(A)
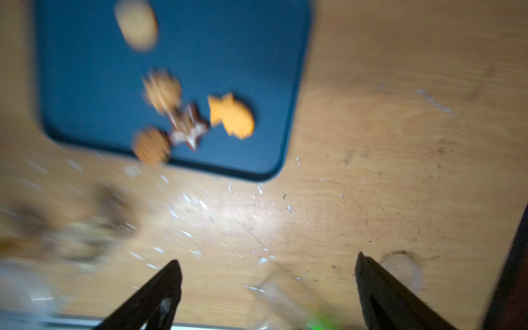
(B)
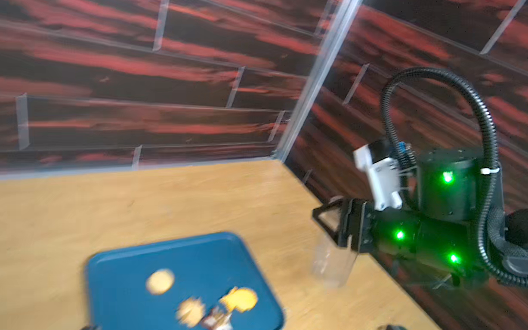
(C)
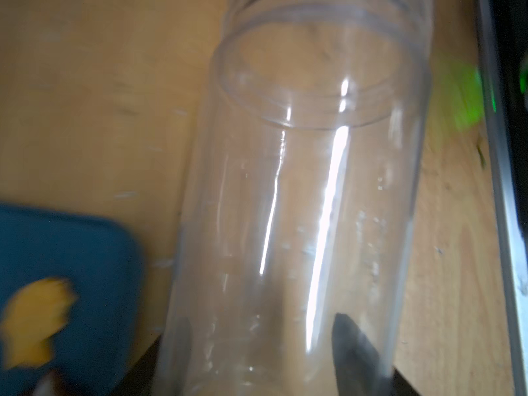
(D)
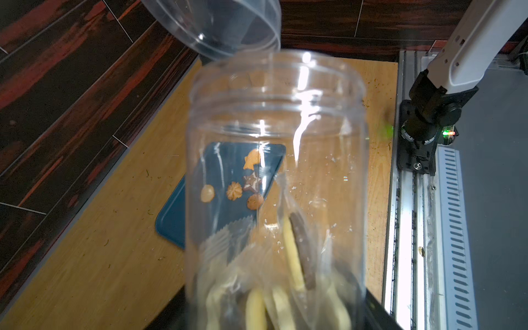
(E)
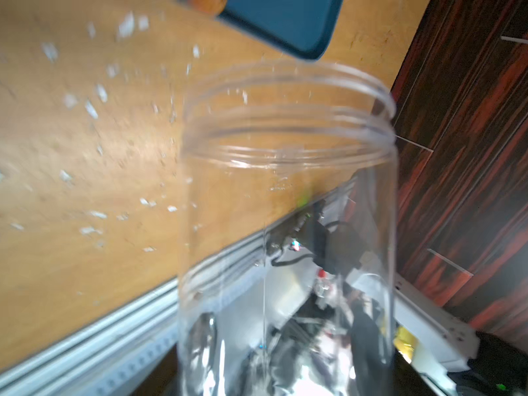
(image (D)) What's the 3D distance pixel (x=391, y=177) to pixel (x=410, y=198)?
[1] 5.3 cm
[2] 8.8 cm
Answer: 1
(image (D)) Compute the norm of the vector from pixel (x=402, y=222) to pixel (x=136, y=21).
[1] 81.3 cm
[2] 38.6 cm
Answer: 1
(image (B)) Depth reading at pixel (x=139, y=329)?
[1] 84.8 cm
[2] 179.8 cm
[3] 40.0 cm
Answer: 3
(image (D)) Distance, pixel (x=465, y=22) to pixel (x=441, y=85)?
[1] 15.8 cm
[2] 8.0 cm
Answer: 2
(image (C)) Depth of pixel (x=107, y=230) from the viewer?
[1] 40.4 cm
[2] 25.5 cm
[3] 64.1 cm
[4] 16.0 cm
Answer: 4
